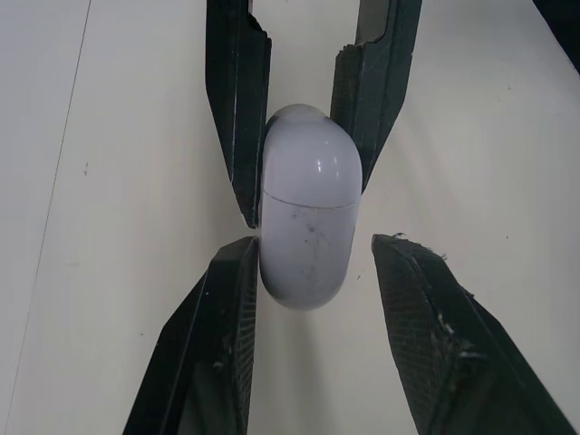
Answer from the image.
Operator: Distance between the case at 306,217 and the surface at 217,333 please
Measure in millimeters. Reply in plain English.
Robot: The case at 306,217 and the surface at 217,333 sit about 29 millimeters from each other.
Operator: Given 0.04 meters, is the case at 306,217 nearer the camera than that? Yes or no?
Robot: No
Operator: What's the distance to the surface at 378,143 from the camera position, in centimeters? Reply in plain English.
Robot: Relative to the camera, the surface at 378,143 sits at a depth of 9.0 centimeters.
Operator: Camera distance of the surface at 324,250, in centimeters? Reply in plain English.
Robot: The distance from the camera to the surface at 324,250 is 7.7 centimeters.
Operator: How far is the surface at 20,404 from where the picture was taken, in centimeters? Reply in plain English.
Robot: The estimated depth of the surface at 20,404 from the camera is 17.7 centimeters.
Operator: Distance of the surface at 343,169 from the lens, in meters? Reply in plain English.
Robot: The surface at 343,169 has a depth from the camera of 0.077 meters.
